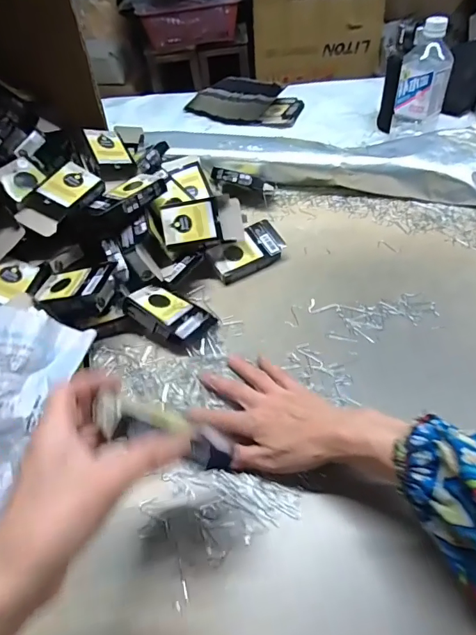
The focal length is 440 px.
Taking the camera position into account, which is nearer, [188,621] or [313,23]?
[188,621]

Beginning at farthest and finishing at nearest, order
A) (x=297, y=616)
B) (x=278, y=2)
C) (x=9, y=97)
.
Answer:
(x=278, y=2) > (x=9, y=97) > (x=297, y=616)

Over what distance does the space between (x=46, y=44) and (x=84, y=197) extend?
0.202 meters

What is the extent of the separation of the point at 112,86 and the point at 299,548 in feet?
8.055

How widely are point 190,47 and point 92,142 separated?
5.869ft

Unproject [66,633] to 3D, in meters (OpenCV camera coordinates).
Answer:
(-0.124, 0.227, 0.317)

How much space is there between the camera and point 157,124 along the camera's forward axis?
36.58 inches

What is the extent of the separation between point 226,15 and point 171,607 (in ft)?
7.421

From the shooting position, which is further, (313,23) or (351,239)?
(313,23)

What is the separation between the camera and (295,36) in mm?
2037

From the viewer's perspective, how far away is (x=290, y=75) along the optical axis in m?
2.182

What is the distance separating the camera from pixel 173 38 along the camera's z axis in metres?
2.020

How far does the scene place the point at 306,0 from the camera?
1.917 metres

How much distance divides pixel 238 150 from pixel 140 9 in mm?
1715

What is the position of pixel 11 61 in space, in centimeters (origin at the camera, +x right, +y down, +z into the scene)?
(-29.4, -33.3, 57.2)

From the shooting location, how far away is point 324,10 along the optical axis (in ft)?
6.346

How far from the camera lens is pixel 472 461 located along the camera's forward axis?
0.265 m

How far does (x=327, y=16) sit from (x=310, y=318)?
1.981 meters

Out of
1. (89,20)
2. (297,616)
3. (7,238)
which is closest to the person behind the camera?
(297,616)

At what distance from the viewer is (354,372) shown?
1.520 ft

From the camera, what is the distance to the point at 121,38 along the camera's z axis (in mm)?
2341

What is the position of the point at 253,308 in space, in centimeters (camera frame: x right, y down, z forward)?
(1.9, -1.1, 53.9)

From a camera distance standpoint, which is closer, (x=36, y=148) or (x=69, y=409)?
(x=69, y=409)
